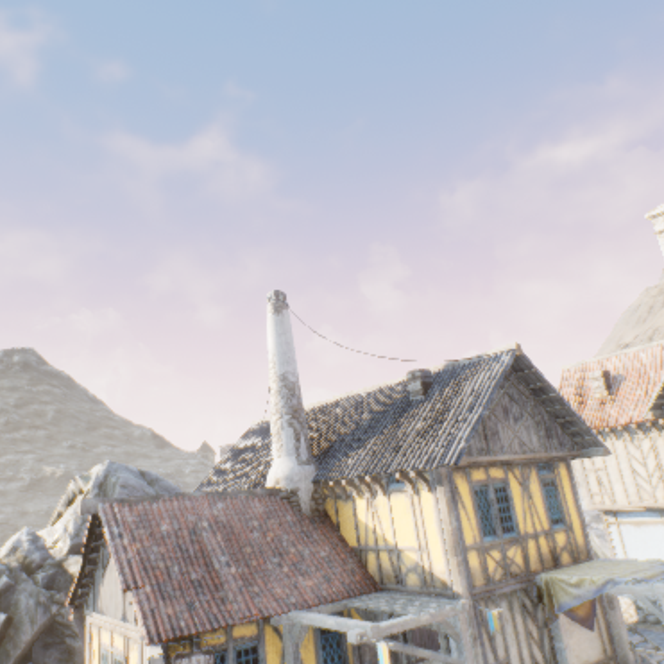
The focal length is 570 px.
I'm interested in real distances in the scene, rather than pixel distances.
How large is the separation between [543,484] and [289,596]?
7.83m

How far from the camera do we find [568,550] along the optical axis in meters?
17.0

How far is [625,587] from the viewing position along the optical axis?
14062 mm

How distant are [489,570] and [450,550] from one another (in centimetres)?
126

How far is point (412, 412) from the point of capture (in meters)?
17.1

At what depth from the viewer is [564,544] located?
668 inches

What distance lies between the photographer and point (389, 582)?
15.6 meters

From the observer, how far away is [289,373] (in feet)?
60.8

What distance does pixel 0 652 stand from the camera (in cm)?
1727

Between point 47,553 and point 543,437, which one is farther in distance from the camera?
point 47,553

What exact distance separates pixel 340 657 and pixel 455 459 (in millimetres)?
5984

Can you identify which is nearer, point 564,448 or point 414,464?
point 414,464

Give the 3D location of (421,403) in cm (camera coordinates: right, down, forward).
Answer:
(246, 207, 1717)

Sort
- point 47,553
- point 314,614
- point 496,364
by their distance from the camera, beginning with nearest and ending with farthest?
point 314,614, point 496,364, point 47,553

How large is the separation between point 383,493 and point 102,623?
7.79m

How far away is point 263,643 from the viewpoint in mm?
13557

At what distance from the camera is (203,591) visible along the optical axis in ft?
43.4

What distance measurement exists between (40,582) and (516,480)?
51.8 feet

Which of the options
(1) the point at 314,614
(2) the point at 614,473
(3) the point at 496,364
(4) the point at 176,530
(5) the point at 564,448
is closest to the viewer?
(1) the point at 314,614

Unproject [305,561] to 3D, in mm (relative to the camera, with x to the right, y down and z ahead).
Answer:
(-827, 6103, 15581)

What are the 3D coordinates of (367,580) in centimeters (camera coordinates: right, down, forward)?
(83, 660, 1575)

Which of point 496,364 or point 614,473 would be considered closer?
point 496,364

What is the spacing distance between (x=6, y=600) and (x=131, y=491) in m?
5.24
